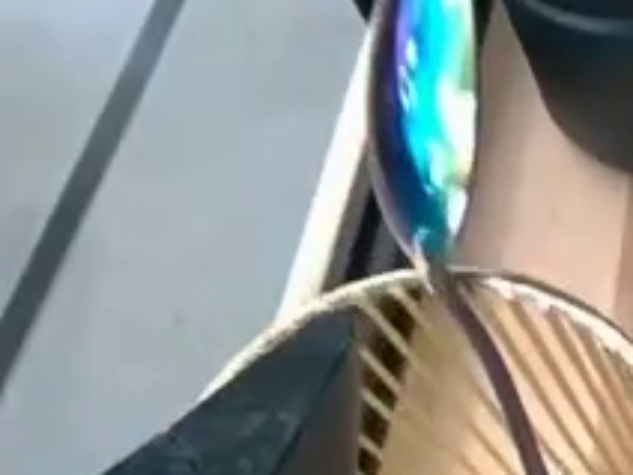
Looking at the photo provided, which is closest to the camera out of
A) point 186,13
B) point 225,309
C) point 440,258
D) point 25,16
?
point 440,258

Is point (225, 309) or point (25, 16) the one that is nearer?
point (225, 309)

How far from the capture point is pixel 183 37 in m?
1.744

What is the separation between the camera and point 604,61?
20.9cm

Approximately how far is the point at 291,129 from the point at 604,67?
4.302 feet

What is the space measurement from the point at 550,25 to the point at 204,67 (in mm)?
1511

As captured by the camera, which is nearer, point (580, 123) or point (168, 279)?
point (580, 123)

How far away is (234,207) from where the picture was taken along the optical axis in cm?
147.8

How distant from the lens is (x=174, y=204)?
5.044ft

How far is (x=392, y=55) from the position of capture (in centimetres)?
13.2

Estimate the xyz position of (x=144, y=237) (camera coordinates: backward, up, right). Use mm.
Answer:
(-1533, 2, -260)

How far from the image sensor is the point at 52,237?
5.345 feet

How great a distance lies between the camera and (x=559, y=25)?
20.6 centimetres

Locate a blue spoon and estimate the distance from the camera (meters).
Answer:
(428, 58), 0.132 meters

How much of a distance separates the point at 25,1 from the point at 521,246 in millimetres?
1963

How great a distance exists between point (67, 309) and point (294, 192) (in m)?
0.397

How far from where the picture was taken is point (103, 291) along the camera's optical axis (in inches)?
59.54

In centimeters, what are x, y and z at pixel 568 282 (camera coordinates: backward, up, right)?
(-24.3, -1.1, 6.5)
